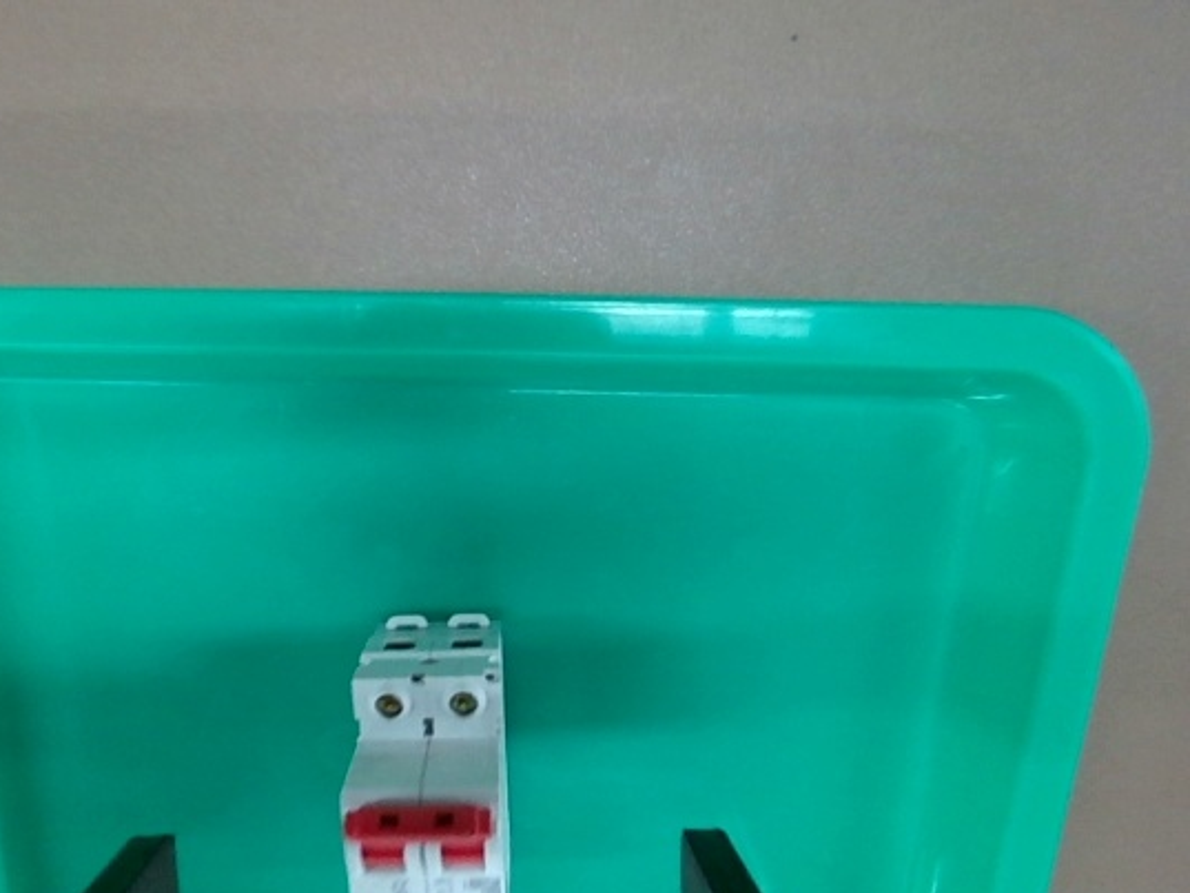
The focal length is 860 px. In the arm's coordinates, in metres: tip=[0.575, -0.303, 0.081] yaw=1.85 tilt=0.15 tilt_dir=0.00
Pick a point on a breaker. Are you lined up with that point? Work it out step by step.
Breaker: pixel (428, 767)
Where the gripper would land: (438, 790)
Gap right in the image ≈ -0.003 m
Gap up in the image ≈ -0.001 m
Image right, in the arm's axes = (cos(yaw), sin(yaw)) = (cos(1.85), sin(1.85)) = (-0.276, 0.961)
Image up, in the arm's axes = (-sin(yaw), cos(yaw)) = (-0.961, -0.276)
Move = gap right * image right + gap up * image up = -0.003 * (-0.276, 0.961) + (-0.001) * (-0.961, -0.276) = (0.002, -0.003) m
Target = tip + move = (0.575, -0.303) + (0.002, -0.003) = (0.577, -0.306) m
Length of the move = sqrt(0.002^2 + (-0.003)^2) = 0.004 m
Lined up (within 0.02 m)? 0.004 < 0.02, so yes
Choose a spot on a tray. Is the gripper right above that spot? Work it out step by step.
Tray: pixel (878, 552)
Where the gripper would land: (438, 790)
Gap right in the image ≈ 0.115 m
Gap up in the image ≈ 0.034 m
Image right, in the arm's axes = (cos(yaw), sin(yaw)) = (cos(1.85), sin(1.85)) = (-0.276, 0.961)
Image up, in the arm's axes = (-sin(yaw), cos(yaw)) = (-0.961, -0.276)
Move = gap right * image right + gap up * image up = 0.115 * (-0.276, 0.961) + 0.034 * (-0.961, -0.276) = (-0.064, 0.101) m
Target = tip + move = (0.575, -0.303) + (-0.064, 0.101) = (0.511, -0.202) m
Length of the move = sqrt((-0.064)^2 + 0.101^2) = 0.120 m
Lined up (within 0.02 m)? 0.120 >= 0.02, so no
